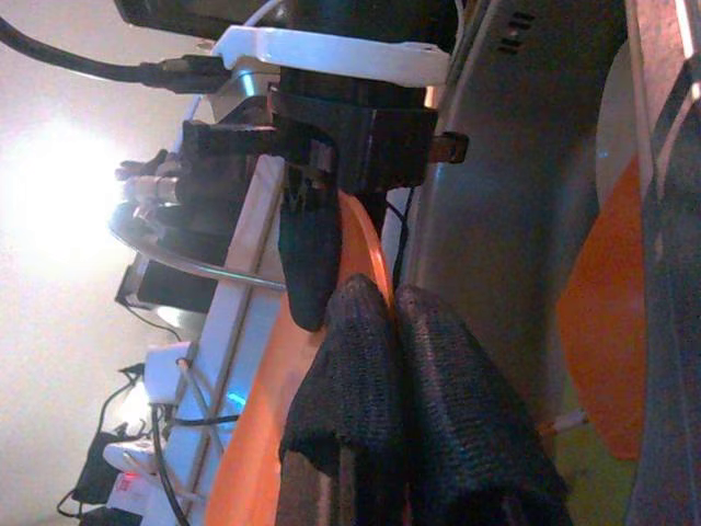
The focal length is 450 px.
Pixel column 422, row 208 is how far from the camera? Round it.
Looks like 0.56 metres.

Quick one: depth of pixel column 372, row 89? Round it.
It's roughly 0.13 metres from the lens.

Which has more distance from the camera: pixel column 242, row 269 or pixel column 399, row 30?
Farther: pixel column 242, row 269

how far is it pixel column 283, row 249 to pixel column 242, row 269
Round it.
Just about 0.40 metres.

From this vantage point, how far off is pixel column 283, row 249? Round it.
Somewhere near 0.20 metres.

